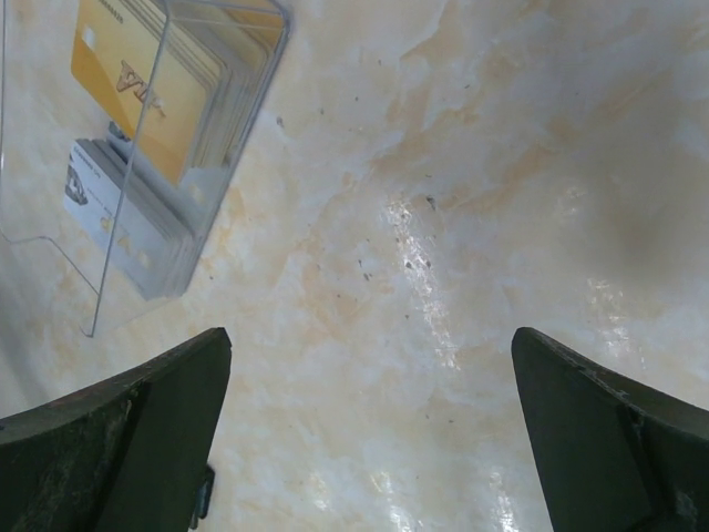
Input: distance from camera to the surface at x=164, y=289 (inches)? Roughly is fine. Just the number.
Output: 12
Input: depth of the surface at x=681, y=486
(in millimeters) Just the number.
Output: 64
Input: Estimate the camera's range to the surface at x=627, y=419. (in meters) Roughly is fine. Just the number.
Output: 0.08
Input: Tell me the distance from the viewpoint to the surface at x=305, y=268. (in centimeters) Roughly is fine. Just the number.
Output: 25
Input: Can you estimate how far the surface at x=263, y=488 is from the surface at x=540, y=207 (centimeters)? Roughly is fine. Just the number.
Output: 29
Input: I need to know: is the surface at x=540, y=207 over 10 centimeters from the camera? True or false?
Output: true
